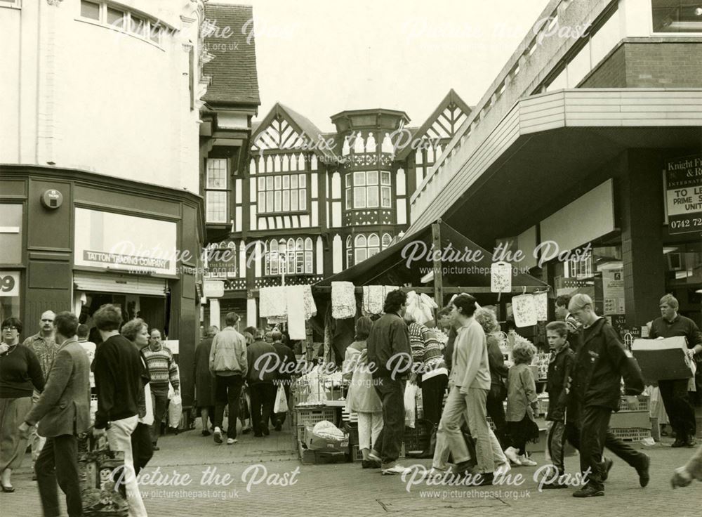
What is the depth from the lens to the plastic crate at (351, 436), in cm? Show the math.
Edges: (350, 422), (355, 444)
True size across the view ≈ 28.9 cm
Apparent size = √((355 − 350)² + (444 − 422)²) = 23 px
Focal length ≈ 920 px
Depth = focal length × true size ÷ apparent size = 920 × 28.9 ÷ 23 = 1156.0 cm
